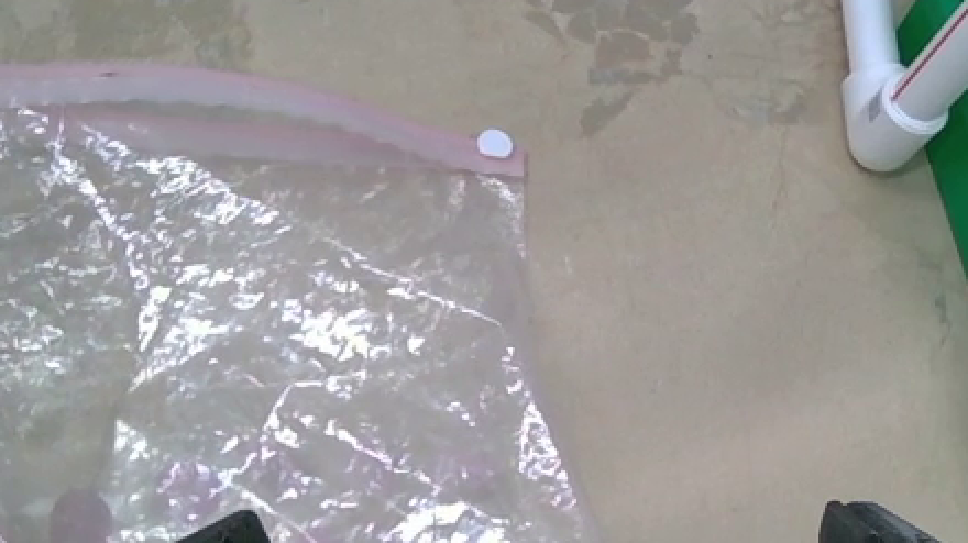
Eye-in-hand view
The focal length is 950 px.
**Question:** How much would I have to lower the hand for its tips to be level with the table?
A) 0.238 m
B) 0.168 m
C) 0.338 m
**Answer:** A

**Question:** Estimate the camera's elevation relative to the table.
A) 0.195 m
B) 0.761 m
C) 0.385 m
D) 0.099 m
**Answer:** C

